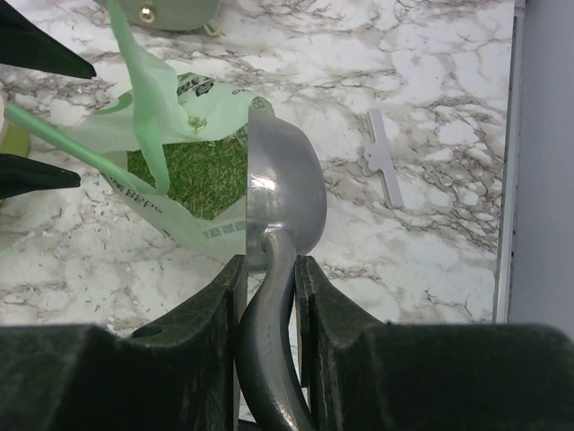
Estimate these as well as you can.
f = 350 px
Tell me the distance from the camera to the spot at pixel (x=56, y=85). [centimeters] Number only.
54.1
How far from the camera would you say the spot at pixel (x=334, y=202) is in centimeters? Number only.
49.3
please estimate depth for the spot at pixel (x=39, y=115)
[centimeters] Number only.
53.0
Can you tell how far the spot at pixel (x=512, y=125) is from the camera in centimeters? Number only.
52.2
